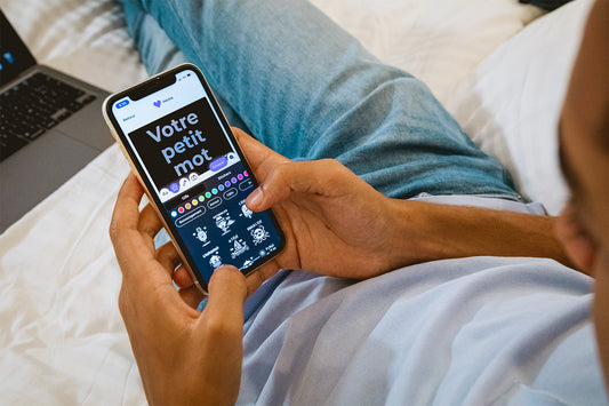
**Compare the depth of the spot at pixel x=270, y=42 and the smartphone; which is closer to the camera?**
the smartphone

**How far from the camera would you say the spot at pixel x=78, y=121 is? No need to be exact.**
404 millimeters

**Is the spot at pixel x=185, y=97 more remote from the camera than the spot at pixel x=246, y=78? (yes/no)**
no

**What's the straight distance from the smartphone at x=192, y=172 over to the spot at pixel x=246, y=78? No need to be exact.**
116 millimeters

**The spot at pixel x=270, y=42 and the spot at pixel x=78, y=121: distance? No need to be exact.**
189 millimeters

